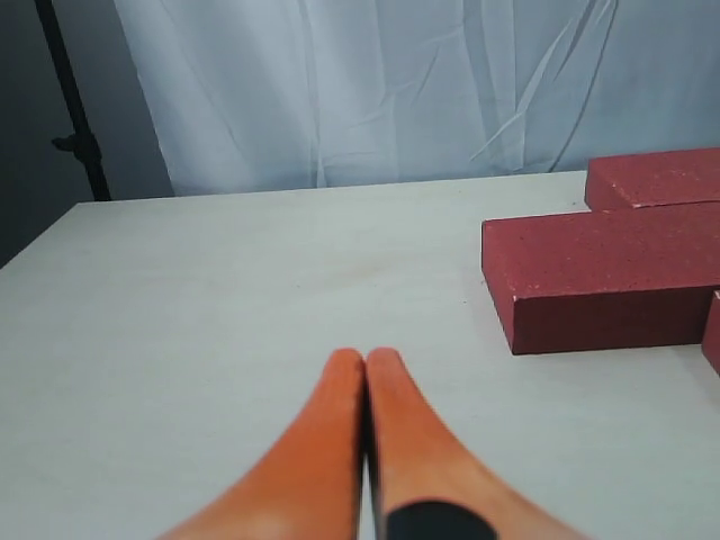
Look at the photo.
Give the pixel coordinates of the dark stand.
71,101
